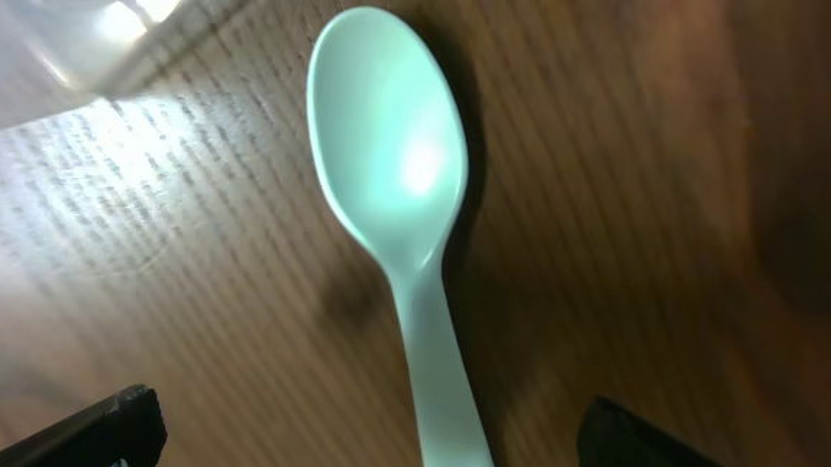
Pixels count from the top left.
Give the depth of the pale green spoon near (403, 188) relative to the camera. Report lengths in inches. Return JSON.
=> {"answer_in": 4.1}
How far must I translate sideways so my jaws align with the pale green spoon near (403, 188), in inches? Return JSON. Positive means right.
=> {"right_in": 0.3}
